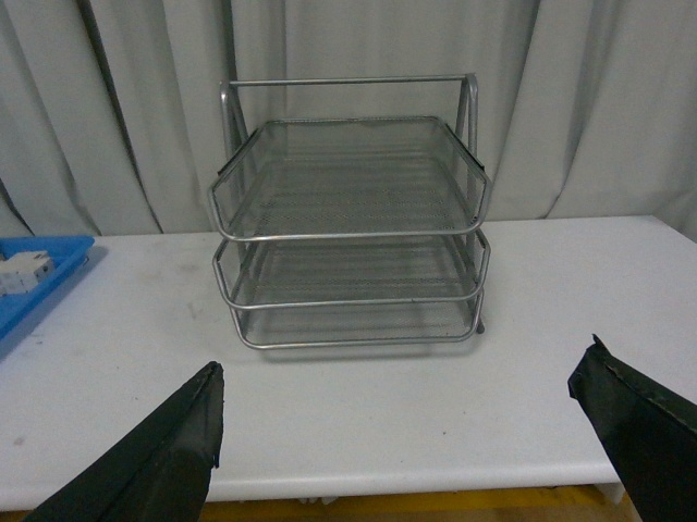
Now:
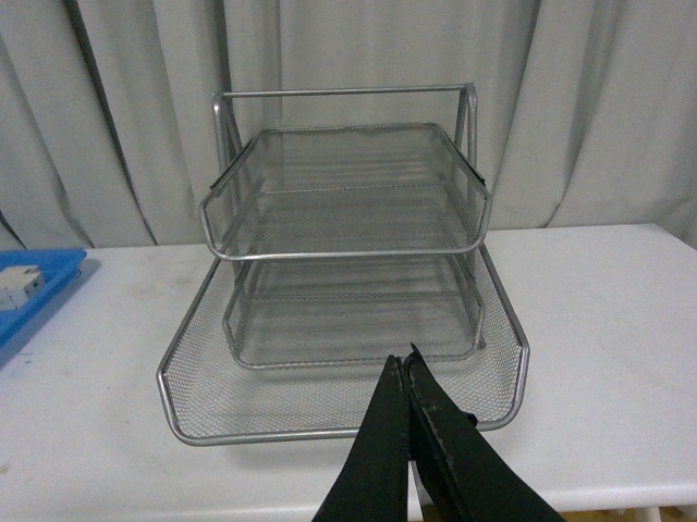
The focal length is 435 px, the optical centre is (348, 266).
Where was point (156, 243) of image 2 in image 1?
[162, 231]
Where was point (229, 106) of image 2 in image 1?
[235, 94]
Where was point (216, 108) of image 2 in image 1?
[223, 96]
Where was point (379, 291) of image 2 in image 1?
[381, 278]
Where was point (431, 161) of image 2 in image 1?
[433, 152]
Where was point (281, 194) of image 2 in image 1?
[285, 183]
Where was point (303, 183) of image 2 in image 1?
[307, 173]
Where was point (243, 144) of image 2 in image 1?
[248, 132]
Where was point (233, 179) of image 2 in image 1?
[239, 167]
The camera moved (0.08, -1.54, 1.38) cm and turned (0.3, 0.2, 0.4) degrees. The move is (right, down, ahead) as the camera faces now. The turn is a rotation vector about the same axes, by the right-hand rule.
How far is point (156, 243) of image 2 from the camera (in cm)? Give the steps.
In image 1: (162, 231)
Lens distortion: small
Corrected for the turn = (162, 231) rotated by (-0.3, -0.2, -0.4) degrees = (160, 235)
Shift in y = 235 − 243 = -8 px, too small to triangulate
Depth ≈ 76.6 cm
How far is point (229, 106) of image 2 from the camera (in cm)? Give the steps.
In image 1: (235, 94)
Lens distortion: small
Corrected for the turn = (235, 94) rotated by (-0.3, -0.2, -0.4) degrees = (232, 97)
Shift in y = 97 − 106 = -9 px, too small to triangulate
Depth ≈ 60.7 cm
